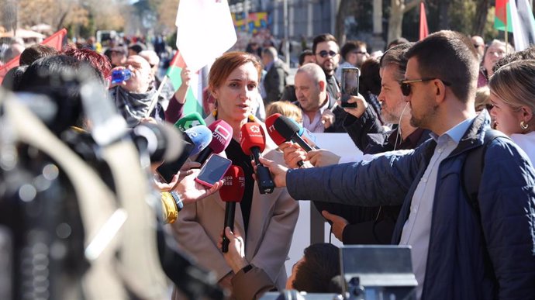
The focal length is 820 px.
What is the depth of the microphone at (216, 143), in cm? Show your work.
Edges: (219, 119), (202, 164)
Real size across the line of sight ~ 25.5 cm
Apparent size = sqrt((219 - 202)**2 + (164 - 119)**2) = 48 px
Distance from the camera = focal length * real size / apparent size = 820 * 25.5 / 48 = 435.6 cm
